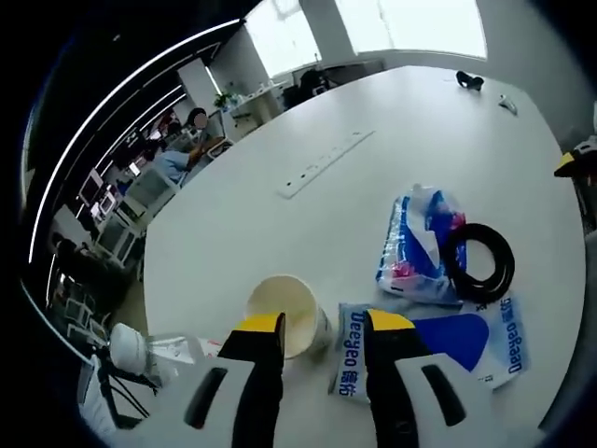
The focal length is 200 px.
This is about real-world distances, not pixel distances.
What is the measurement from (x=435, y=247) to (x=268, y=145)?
1.997ft

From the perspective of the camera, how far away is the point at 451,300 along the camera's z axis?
15.8 centimetres

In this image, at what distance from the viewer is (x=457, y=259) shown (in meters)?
0.190

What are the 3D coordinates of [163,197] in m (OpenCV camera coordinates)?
(-1.428, -0.305, 1.402)

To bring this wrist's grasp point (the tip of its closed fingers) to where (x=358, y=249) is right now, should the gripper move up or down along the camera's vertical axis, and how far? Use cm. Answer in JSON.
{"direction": "up", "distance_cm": 2.5}

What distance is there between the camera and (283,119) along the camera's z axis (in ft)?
2.555

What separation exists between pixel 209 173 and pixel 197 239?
0.384 metres

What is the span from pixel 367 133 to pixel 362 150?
0.088 metres

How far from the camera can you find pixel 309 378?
0.564 feet

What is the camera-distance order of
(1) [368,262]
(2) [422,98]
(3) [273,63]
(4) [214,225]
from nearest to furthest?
(1) [368,262]
(4) [214,225]
(2) [422,98]
(3) [273,63]

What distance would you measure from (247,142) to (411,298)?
80.4 cm

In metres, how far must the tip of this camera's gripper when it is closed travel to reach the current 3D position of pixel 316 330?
0.028

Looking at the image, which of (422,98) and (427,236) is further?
(422,98)

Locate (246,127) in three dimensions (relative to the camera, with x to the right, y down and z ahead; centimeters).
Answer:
(-160.6, -232.5, 382.9)

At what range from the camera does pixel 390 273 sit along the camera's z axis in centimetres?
19.3

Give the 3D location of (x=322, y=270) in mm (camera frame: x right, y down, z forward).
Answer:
(6, 52, 256)

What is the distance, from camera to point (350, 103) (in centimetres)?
66.3

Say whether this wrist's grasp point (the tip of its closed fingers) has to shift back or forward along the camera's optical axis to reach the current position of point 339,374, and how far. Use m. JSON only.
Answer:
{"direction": "forward", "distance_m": 0.030}

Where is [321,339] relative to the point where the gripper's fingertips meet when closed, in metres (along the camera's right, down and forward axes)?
(0.006, 0.044, 0.030)

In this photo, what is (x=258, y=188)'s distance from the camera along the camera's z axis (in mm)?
442

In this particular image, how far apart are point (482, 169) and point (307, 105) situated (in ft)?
2.770

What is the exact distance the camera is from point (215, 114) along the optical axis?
1.675m

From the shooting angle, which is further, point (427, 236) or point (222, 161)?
point (222, 161)

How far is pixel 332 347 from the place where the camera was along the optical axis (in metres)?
0.189

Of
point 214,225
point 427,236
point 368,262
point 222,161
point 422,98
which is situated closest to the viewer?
point 427,236

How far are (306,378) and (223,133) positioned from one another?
7.387 ft
